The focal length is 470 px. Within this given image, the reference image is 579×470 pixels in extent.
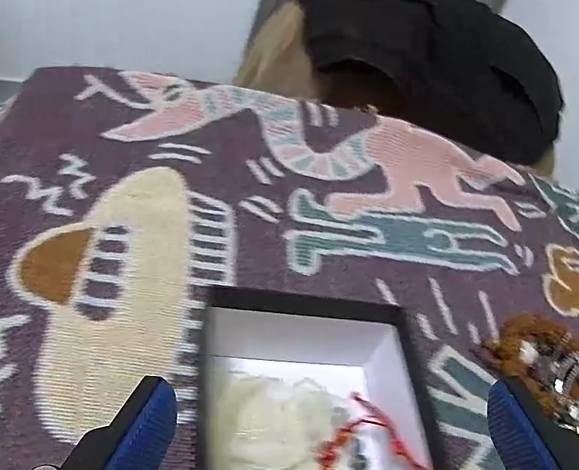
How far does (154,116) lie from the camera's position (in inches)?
15.98

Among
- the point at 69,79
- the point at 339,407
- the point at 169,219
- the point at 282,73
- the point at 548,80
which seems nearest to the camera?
the point at 339,407

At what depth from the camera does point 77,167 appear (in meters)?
0.33

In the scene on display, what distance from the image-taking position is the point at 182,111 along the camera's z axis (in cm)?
41.9

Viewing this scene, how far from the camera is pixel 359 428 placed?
23.0 cm

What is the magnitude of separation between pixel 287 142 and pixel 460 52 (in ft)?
1.22

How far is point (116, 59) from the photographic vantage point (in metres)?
1.57

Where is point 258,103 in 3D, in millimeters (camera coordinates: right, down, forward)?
(-32, -129, 448)

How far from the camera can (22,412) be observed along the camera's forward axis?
190 mm

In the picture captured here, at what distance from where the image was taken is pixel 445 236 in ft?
1.32

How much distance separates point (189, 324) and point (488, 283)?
0.25 meters

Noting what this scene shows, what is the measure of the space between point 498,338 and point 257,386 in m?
0.19

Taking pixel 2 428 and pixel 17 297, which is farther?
pixel 17 297

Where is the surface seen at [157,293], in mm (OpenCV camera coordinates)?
(-80, 34, 271)

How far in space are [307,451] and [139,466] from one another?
0.14 meters

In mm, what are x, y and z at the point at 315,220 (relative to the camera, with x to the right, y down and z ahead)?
(20, -12, 366)

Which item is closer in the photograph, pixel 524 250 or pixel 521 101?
pixel 524 250

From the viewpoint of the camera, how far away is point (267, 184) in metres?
0.38

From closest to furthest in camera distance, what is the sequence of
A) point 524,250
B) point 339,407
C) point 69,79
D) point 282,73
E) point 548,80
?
1. point 339,407
2. point 69,79
3. point 524,250
4. point 282,73
5. point 548,80

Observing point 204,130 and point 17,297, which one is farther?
point 204,130

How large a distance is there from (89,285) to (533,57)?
0.72 metres

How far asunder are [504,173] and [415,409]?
39.6 cm

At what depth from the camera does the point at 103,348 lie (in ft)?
0.76
